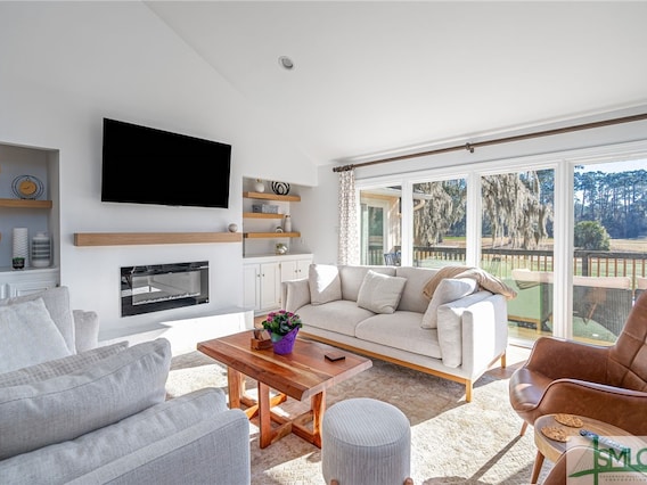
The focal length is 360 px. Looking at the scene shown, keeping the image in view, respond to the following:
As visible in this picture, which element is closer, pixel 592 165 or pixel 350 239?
pixel 592 165

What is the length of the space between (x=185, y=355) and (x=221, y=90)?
10.8 feet

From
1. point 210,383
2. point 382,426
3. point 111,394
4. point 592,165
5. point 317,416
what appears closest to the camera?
point 111,394

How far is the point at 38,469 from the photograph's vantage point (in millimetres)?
786

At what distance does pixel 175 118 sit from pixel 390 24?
2.61m

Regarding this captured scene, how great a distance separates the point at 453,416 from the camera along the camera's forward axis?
8.16ft

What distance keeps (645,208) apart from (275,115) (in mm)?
4357

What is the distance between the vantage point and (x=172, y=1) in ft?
12.3

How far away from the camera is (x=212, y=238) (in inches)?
176

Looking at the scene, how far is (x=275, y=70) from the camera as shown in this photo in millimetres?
4173

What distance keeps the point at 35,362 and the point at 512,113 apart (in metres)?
4.34

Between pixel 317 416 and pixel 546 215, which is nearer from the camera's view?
pixel 317 416

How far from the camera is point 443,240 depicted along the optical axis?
15.5 feet

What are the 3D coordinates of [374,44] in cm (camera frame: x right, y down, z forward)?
(48, -187, 342)

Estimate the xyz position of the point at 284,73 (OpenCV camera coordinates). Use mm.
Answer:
(-459, -1966, 4182)

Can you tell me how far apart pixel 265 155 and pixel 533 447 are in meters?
4.44

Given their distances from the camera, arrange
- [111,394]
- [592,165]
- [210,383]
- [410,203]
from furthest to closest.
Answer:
1. [410,203]
2. [592,165]
3. [210,383]
4. [111,394]

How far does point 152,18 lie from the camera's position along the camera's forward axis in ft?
13.1

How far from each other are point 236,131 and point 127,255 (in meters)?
2.13

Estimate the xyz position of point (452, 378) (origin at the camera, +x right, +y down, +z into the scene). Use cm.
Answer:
(100, 105, 279)

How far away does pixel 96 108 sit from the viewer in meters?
3.63

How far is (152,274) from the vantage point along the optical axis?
4.04 m

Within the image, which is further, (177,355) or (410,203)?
(410,203)
